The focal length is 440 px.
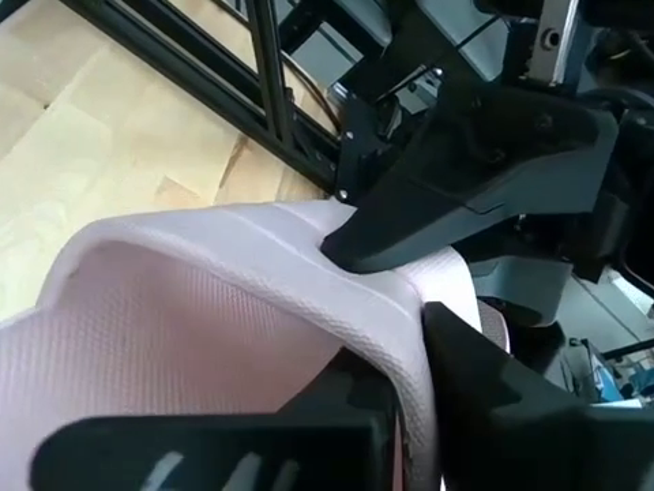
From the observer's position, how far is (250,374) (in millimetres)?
126

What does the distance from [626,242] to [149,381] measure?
0.149 meters

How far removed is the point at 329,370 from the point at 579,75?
124mm

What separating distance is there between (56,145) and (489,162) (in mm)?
318

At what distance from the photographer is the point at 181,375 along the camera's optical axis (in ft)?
0.395

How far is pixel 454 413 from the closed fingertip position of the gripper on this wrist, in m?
0.037

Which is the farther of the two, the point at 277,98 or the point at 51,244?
the point at 277,98

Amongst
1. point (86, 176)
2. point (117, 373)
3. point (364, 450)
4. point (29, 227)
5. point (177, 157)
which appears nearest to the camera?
point (364, 450)

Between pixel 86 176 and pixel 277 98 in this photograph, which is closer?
pixel 86 176

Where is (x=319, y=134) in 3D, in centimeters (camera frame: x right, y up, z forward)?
(-0.7, 13.1, 52.5)

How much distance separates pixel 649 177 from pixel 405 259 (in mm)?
90

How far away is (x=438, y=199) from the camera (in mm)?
112

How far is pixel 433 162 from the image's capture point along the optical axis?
124mm

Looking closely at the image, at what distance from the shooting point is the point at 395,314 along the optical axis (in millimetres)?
87

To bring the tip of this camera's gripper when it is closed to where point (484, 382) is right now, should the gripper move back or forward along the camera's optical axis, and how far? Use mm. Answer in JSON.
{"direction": "back", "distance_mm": 43}

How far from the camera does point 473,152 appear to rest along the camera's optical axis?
0.406 feet

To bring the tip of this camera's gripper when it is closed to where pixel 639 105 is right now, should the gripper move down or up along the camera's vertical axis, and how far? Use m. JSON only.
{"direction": "up", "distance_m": 0.065}

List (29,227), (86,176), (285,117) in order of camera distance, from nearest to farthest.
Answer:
(29,227) < (86,176) < (285,117)

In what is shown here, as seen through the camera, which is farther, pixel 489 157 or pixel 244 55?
pixel 244 55

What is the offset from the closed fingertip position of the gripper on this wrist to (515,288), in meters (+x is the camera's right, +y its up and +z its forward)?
(0.038, 0.005, 0.027)

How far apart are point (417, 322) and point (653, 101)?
0.395ft

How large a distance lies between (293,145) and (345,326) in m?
0.430

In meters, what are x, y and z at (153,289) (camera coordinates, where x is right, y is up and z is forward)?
(-0.043, -0.011, 0.115)

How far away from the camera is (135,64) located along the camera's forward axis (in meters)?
0.412

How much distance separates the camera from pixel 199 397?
0.122 meters

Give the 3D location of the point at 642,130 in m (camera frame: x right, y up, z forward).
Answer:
(0.100, 0.037, 0.131)

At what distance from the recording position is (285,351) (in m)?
0.128
